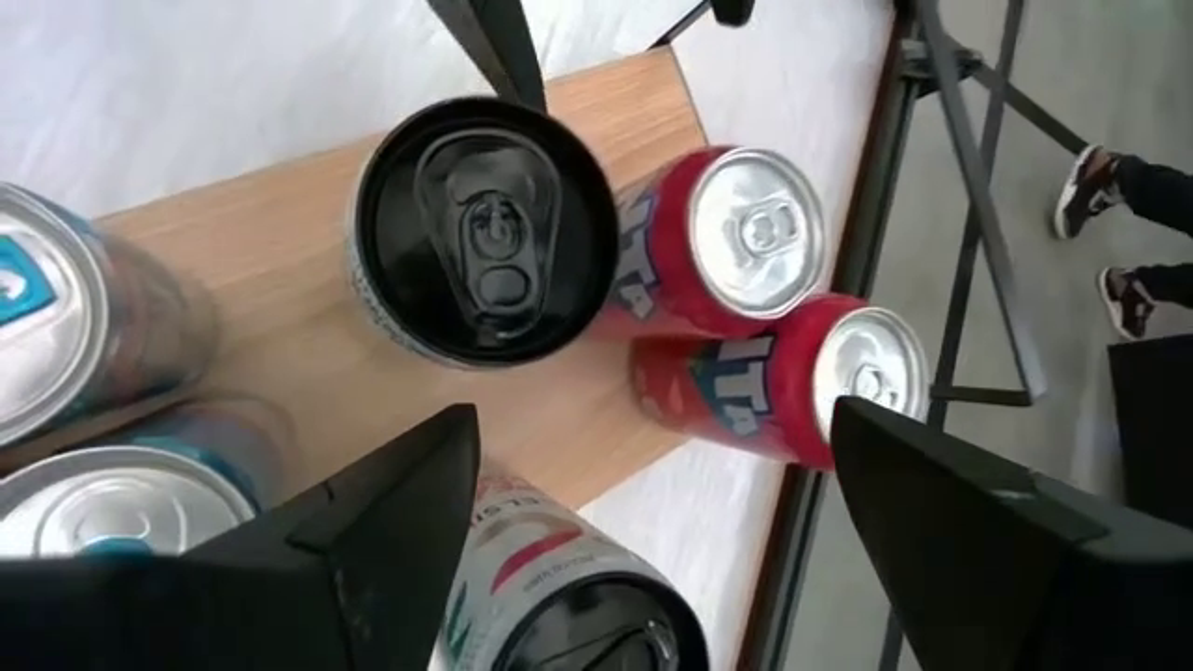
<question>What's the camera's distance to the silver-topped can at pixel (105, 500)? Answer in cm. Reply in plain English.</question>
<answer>The camera sees the silver-topped can at pixel (105, 500) at a depth of 11.5 cm.</answer>
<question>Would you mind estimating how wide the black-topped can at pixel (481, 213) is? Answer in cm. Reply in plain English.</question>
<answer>Width-wise, the black-topped can at pixel (481, 213) comes in at 5.3 cm.</answer>
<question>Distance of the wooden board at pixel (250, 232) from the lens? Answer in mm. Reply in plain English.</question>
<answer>Along the camera's viewing axis, the wooden board at pixel (250, 232) is 239 mm out.</answer>
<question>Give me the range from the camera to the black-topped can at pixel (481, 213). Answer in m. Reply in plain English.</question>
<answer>The depth of the black-topped can at pixel (481, 213) is 0.121 m.</answer>
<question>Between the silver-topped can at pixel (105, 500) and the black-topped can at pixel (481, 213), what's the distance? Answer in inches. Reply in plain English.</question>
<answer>The real-world distance between the silver-topped can at pixel (105, 500) and the black-topped can at pixel (481, 213) is approximately 3.6 in.</answer>
